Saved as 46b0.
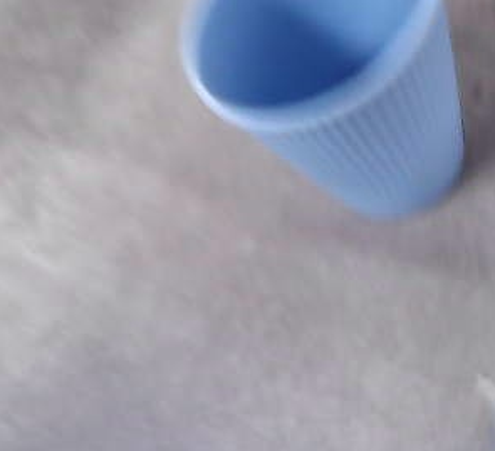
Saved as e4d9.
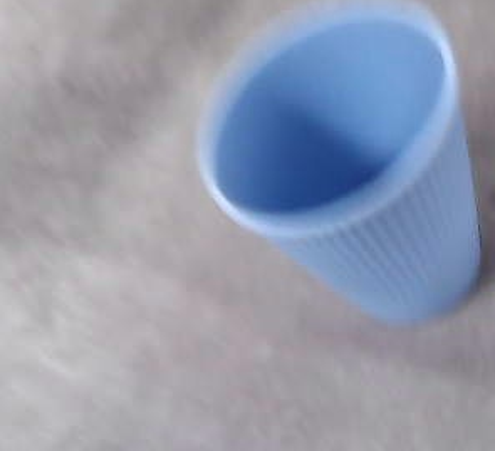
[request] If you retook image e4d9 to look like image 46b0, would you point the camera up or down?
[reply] down
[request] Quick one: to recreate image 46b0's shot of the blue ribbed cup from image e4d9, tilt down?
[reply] yes
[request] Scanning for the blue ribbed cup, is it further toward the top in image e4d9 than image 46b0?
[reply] no
